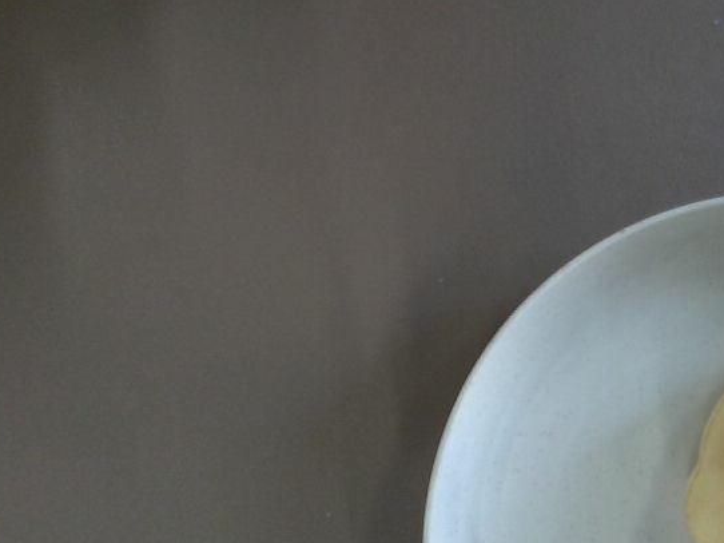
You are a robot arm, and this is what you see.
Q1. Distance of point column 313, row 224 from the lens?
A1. 8.0 in.

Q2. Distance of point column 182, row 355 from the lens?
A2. 8.0 in.

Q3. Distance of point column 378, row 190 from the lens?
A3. 8.0 in.

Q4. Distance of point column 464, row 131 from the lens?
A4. 7.9 in.

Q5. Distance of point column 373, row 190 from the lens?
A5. 8.0 in.

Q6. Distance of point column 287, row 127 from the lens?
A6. 8.1 in.

